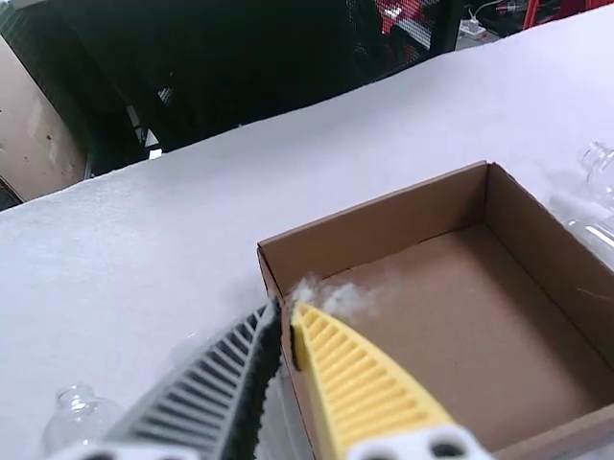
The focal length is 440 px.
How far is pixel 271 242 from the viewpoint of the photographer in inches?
10.80

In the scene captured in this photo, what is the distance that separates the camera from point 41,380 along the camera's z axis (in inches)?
12.00

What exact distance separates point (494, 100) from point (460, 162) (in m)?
0.097

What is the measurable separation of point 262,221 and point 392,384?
0.926ft

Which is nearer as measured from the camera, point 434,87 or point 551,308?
point 551,308

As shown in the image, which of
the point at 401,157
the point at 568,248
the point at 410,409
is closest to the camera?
the point at 410,409

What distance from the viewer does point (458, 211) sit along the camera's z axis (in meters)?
0.302

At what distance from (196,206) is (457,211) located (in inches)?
8.83

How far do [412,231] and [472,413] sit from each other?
12.0 centimetres

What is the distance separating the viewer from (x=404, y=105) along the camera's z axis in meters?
0.440

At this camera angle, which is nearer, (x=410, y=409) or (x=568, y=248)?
(x=410, y=409)

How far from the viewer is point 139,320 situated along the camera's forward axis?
1.061 ft

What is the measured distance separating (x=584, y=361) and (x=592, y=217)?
0.315 feet

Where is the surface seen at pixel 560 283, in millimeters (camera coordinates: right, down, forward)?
(153, 33, 256)

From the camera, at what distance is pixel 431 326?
270 mm

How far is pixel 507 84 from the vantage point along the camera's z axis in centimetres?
43.2

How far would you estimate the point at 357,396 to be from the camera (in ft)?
0.297

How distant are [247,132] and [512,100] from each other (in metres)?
0.260

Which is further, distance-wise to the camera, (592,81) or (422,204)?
(592,81)

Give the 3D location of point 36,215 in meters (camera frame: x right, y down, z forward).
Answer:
(-0.256, -0.012, 0.427)

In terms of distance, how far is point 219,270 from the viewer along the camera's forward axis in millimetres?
342

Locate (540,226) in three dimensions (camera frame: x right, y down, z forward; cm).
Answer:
(14.1, 0.0, 25.6)

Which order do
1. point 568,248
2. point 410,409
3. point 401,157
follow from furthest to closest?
point 401,157 > point 568,248 > point 410,409
